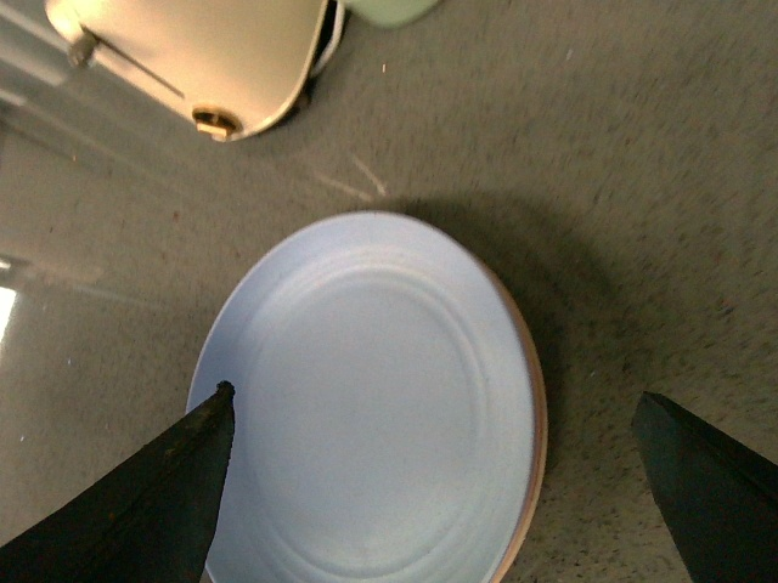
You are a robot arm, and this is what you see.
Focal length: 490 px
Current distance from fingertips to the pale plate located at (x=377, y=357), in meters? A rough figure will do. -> The pale plate located at (x=377, y=357) is 0.17 meters away.
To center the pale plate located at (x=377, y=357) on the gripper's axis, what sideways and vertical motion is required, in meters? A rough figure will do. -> To line the gripper up with the pale plate located at (x=377, y=357) in its own frame, it should move 0.02 meters to the left and 0.10 meters down.
